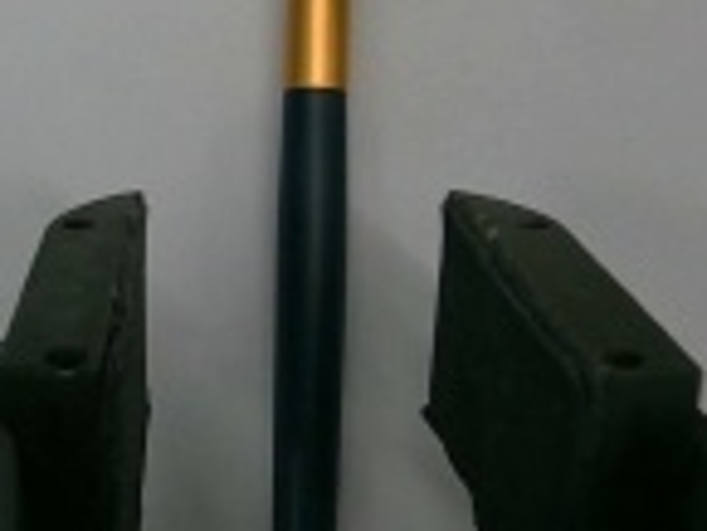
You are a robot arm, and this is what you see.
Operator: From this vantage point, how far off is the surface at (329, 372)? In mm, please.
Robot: 121 millimetres
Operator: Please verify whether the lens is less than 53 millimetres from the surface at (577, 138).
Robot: no
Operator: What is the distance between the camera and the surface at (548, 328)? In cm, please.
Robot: 7.8 centimetres
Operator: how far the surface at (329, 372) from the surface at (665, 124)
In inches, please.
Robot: 2.0 inches
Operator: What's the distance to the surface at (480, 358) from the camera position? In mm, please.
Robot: 90 millimetres
